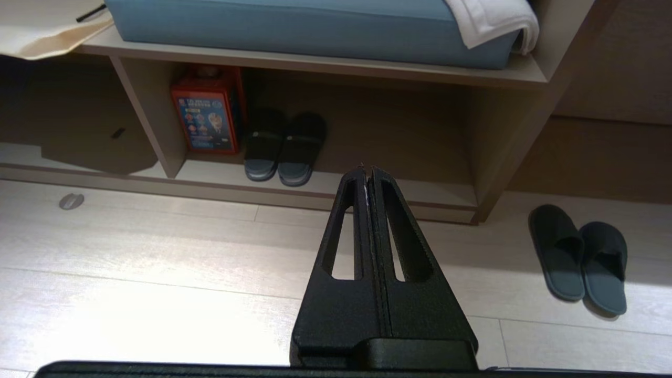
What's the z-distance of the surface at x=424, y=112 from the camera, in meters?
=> 1.088m.
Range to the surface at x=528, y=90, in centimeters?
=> Estimated at 65.6cm.
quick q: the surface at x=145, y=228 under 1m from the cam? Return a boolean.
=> true
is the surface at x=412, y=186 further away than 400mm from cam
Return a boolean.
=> true
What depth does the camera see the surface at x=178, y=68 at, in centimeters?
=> The camera is 83.5cm from the surface at x=178, y=68.
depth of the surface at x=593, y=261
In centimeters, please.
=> Close to 82.6cm.
